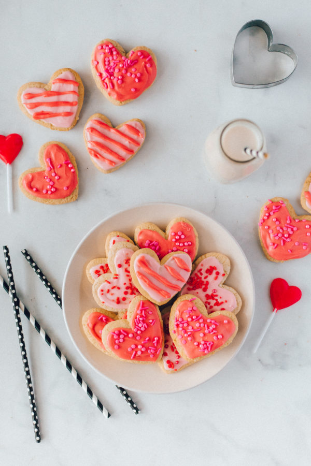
<question>Teleop here, how wide is the glass milk bottle at (233, 150) so I can set the jaws?</question>
<answer>Around 2.4 inches.</answer>
<question>I'd like to know the width of the metal heart cookie cutter at (259, 59).</question>
<answer>Around 2.7 inches.</answer>
<question>how long the cookie with sprinkles at (116, 279) in real life</question>
<answer>Around 2.6 inches.</answer>
